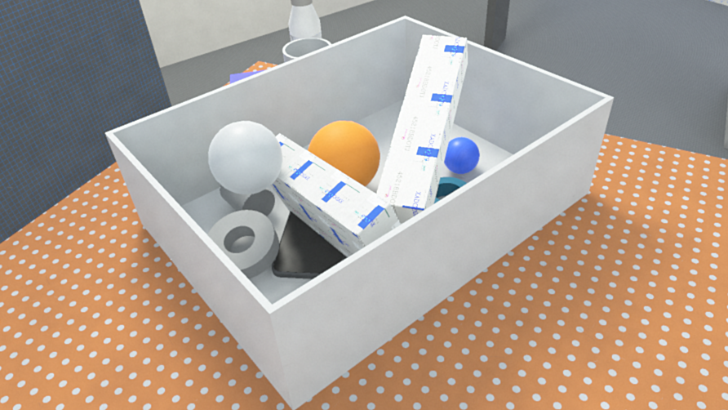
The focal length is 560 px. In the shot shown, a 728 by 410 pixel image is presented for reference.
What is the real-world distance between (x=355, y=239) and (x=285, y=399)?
140 mm

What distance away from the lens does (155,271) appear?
0.57 m

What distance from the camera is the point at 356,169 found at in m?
0.58

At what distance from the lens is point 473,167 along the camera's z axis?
646mm

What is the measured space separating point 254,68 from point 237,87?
309 millimetres

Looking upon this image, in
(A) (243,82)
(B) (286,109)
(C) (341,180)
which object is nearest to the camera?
(C) (341,180)

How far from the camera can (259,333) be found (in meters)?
0.42

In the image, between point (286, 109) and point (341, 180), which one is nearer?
point (341, 180)

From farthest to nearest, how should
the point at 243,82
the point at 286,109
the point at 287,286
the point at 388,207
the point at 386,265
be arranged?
the point at 286,109 > the point at 243,82 > the point at 287,286 > the point at 388,207 > the point at 386,265

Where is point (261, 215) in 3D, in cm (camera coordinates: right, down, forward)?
(-10.4, 1.0, 56.9)

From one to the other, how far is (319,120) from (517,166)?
12.02 inches

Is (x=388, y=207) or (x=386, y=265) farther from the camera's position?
(x=388, y=207)

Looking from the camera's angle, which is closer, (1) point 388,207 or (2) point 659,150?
(1) point 388,207

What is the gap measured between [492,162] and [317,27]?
12.69 inches

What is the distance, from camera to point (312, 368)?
43.4cm

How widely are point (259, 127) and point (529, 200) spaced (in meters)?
0.26

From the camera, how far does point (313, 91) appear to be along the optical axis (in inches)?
27.15

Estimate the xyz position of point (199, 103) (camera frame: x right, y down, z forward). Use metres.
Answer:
(-0.174, -0.108, 0.596)

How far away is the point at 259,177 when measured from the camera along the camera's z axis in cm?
49.4

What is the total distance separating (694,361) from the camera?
18.17 inches

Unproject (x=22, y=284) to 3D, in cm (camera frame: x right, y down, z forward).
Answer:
(-34.3, 8.0, 56.6)

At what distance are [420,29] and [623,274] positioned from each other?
0.38 metres

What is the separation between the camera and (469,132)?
0.73m
